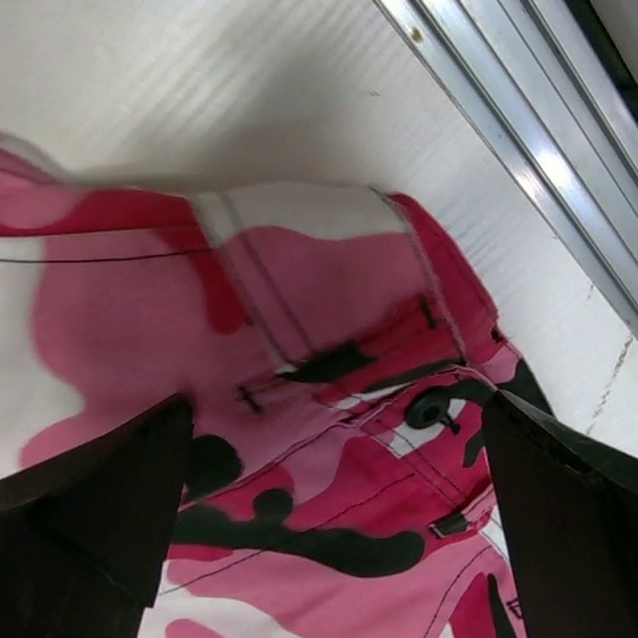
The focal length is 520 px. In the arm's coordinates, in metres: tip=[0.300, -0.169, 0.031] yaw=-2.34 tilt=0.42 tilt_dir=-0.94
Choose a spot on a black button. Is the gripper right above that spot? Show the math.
Black button: at (427, 410)
Where the gripper would land: (321, 372)
Error right in the picture ≈ 0.039 m
Error up in the picture ≈ -0.026 m
Picture right, in the arm's axes = (cos(yaw), sin(yaw)) = (cos(-2.34), sin(-2.34)) = (-0.696, -0.718)
Picture up, in the arm's axes = (-sin(yaw), cos(yaw)) = (0.718, -0.696)
Move = error right * picture right + error up * picture up = 0.039 * (-0.696, -0.718) + (-0.026) * (0.718, -0.696) = (-0.046, -0.010) m
Target = tip + move = (0.300, -0.169) + (-0.046, -0.010) = (0.254, -0.179) m
Distance to move = sqrt((-0.046)^2 + (-0.010)^2) = 0.047 m
Lined up (within 0.02 m)? 0.047 >= 0.02, so no
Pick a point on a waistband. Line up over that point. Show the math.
Waistband: at (307, 266)
Where the gripper would land: (321, 372)
Error right in the picture ≈ -0.004 m
Error up in the picture ≈ 0.034 m
Picture right, in the arm's axes = (cos(yaw), sin(yaw)) = (cos(-2.34), sin(-2.34)) = (-0.696, -0.718)
Picture up, in the arm's axes = (-sin(yaw), cos(yaw)) = (0.718, -0.696)
Move = error right * picture right + error up * picture up = -0.004 * (-0.696, -0.718) + 0.034 * (0.718, -0.696) = (0.027, -0.021) m
Target = tip + move = (0.300, -0.169) + (0.027, -0.021) = (0.327, -0.190) m
Distance to move = sqrt(0.027^2 + (-0.021)^2) = 0.034 m
Lined up already (within 0.02 m)? 0.034 >= 0.02, so no
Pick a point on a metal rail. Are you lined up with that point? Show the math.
Metal rail: at (573, 173)
Where the gripper would land: (321, 372)
Error right in the picture ≈ 0.100 m
Error up in the picture ≈ 0.052 m
Picture right, in the arm's axes = (cos(yaw), sin(yaw)) = (cos(-2.34), sin(-2.34)) = (-0.696, -0.718)
Picture up, in the arm's axes = (-sin(yaw), cos(yaw)) = (0.718, -0.696)
Move = error right * picture right + error up * picture up = 0.100 * (-0.696, -0.718) + 0.052 * (0.718, -0.696) = (-0.032, -0.108) m
Target = tip + move = (0.300, -0.169) + (-0.032, -0.108) = (0.268, -0.277) m
Distance to move = sqrt((-0.032)^2 + (-0.108)^2) = 0.113 m
Lined up (within 0.02 m)? 0.113 >= 0.02, so no
